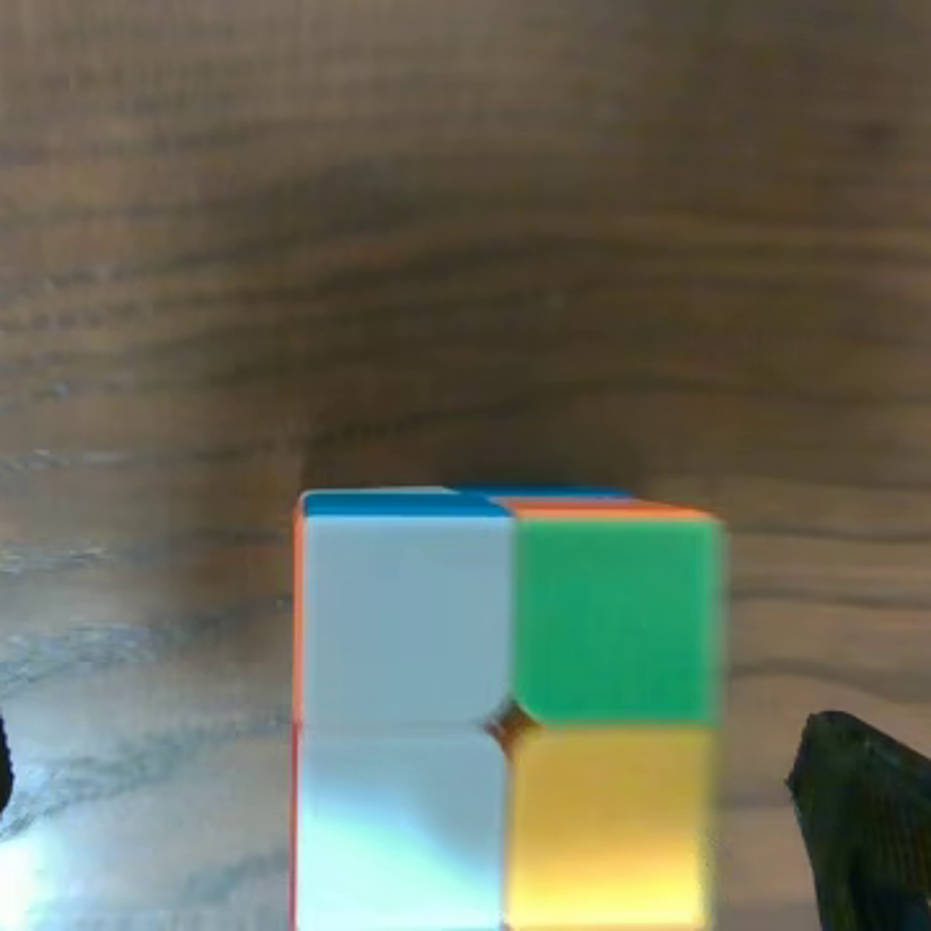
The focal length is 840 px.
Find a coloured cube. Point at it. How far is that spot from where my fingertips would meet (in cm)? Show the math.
Where the fingertips would meet: at (391, 770), depth ≈ 9.5 cm
Coloured cube: at (508, 663), depth ≈ 9.6 cm
Forward = object depth - fingertip depth = 9.6 - 9.5 = 0.1 cm
Right of the fingertips ≈ 1.3 cm
Down from the fingertips ≈ -1.2 cm
Distance = sqrt(forward^2 + right^2 + down^2) = sqrt(0.1^2 + 1.3^2 + (-1.2)^2) = 1.8 cm
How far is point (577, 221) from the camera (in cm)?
14.7
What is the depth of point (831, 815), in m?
0.087
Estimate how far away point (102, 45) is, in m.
0.139
